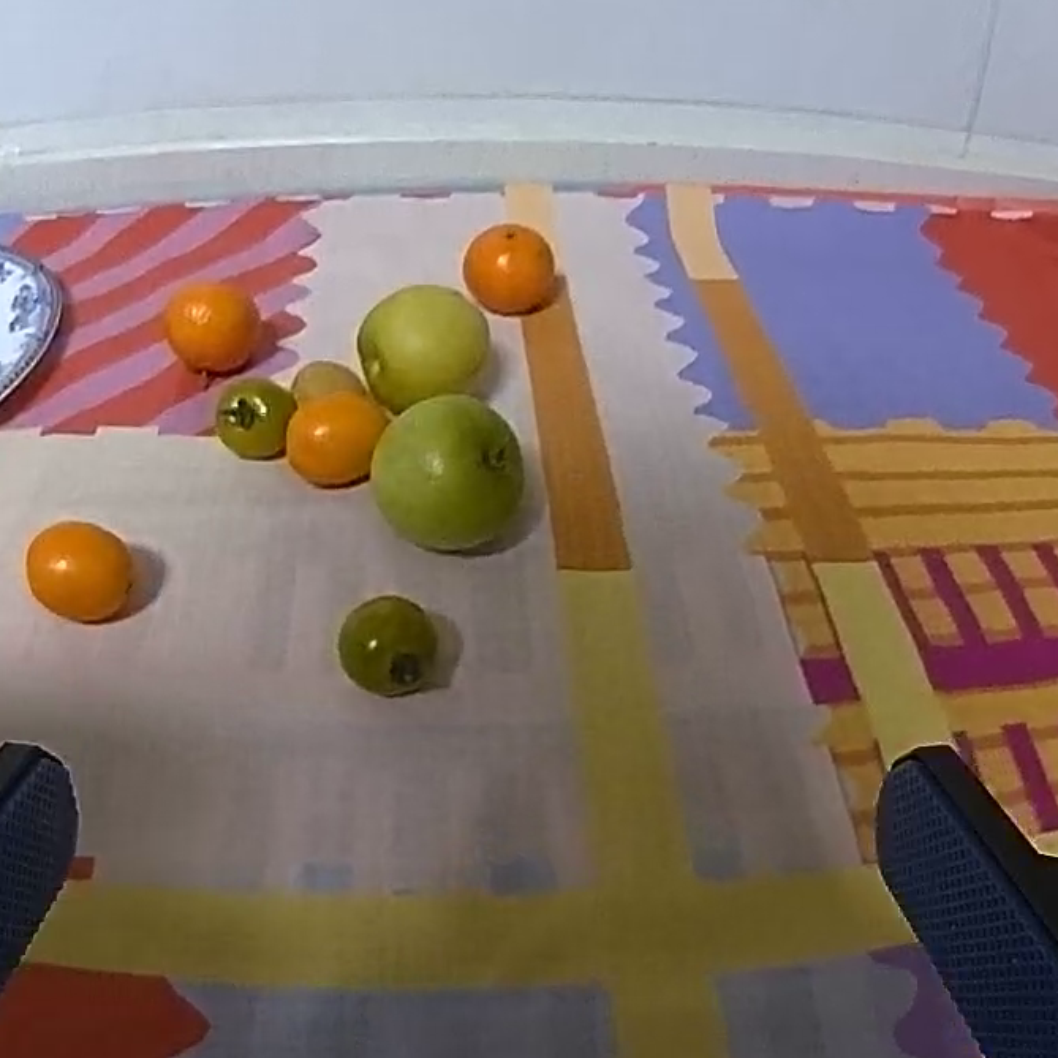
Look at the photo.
<question>If a list named the lone green fruit at [388, 644] as the bulky one and the large apple at [448, 470] as the compact one, would the list contain an error?</question>
<answer>yes</answer>
<question>Compared with the right side of the image, does the left side show less or more of the lone tangerine at [79, 570]?</question>
<answer>more</answer>
<question>If the lone tangerine at [79, 570] tows the lone green fruit at [388, 644] behind it, which way is the pair heading in the image, left or right?</question>
<answer>left</answer>
